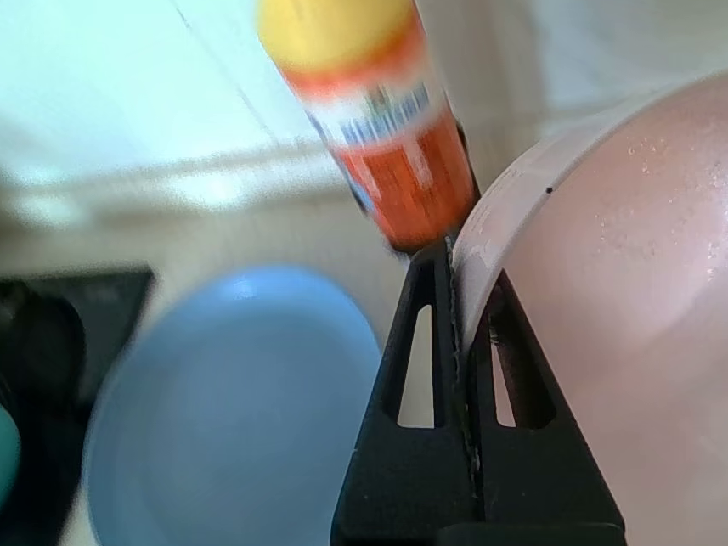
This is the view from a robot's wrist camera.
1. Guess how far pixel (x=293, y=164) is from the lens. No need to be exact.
About 43 centimetres.
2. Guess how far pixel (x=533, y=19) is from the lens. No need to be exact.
About 31 centimetres.
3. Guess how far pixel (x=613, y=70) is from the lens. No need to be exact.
About 33 centimetres.
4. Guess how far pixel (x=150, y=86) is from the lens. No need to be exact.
About 40 centimetres.
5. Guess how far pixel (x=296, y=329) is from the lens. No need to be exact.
About 37 centimetres.
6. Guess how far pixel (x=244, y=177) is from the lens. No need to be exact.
About 46 centimetres.
